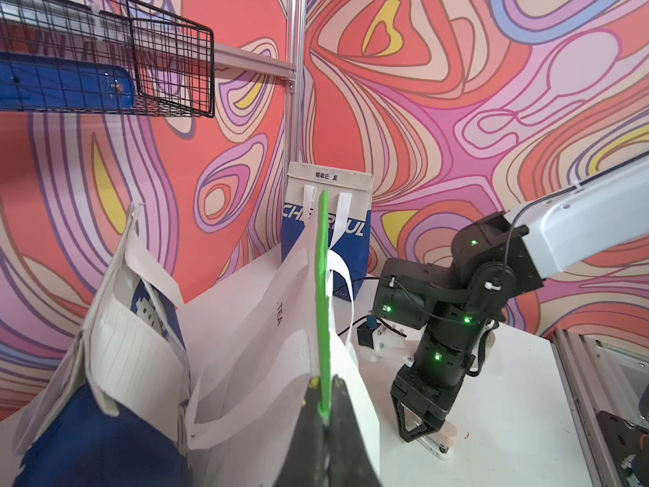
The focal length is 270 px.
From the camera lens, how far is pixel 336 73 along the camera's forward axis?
2.174 ft

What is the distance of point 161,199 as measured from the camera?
0.505m

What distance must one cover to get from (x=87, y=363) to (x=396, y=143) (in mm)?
651

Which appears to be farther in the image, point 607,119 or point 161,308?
point 607,119

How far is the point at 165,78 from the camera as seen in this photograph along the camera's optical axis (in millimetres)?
448

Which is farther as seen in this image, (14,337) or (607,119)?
(607,119)

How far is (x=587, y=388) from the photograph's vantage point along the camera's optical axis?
0.490 m

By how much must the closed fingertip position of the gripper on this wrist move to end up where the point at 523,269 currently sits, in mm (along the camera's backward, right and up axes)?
(-172, 195, 25)

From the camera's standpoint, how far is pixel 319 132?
73.7cm

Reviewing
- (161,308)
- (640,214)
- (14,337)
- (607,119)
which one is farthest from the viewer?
(607,119)

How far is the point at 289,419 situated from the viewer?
11.2 cm

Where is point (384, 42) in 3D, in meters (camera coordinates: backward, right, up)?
(-0.592, 0.131, 0.414)

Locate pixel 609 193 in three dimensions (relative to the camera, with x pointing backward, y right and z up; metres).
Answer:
(-0.239, 0.249, 0.041)

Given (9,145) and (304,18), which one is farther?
(304,18)

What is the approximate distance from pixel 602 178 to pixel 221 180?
0.616 meters

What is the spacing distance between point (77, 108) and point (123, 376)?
0.708 ft

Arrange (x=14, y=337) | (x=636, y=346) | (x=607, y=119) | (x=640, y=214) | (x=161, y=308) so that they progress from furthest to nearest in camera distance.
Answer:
(x=636, y=346) → (x=607, y=119) → (x=14, y=337) → (x=161, y=308) → (x=640, y=214)

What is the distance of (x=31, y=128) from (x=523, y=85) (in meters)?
0.771

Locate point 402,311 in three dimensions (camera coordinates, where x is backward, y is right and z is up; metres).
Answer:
(-0.327, 0.093, -0.075)

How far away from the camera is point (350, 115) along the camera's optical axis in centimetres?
68.1

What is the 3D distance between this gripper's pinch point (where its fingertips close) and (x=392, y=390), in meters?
0.306

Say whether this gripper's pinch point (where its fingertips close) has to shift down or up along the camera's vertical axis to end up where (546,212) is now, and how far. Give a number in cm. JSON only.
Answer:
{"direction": "up", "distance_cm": 7.7}

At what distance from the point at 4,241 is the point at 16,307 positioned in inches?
3.43

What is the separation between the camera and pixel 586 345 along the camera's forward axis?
58.4 cm

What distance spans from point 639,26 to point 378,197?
501 mm

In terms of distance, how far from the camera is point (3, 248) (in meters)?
0.338

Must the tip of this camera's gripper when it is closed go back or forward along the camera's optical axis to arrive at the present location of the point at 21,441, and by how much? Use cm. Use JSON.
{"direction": "forward", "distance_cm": 10.5}
